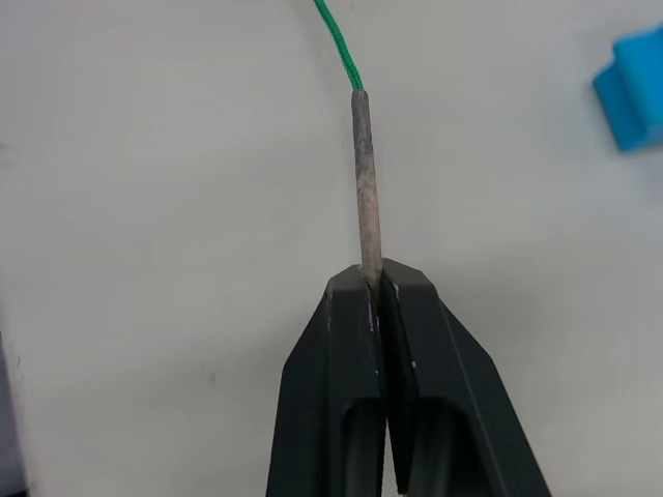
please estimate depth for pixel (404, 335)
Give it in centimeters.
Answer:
Roughly 6.7 cm.
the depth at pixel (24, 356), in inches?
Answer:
Roughly 4.4 in.
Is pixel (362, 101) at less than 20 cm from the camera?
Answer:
Yes.
